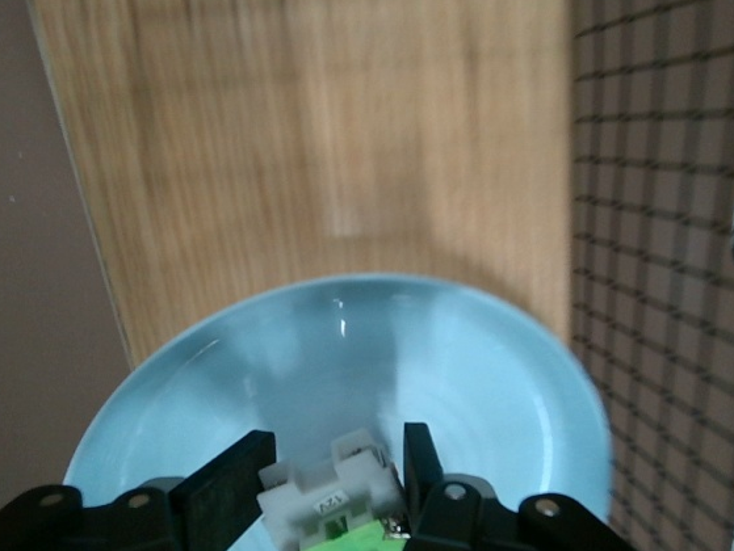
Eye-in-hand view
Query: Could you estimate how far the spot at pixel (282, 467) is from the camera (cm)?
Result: about 14.0 cm
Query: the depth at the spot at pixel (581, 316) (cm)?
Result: about 18.7 cm
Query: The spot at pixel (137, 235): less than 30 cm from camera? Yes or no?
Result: yes
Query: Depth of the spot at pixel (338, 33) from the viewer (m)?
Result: about 0.141 m
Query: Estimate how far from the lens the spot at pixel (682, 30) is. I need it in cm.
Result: about 13.3 cm
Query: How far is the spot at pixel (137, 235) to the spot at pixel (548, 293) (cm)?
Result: about 13.6 cm
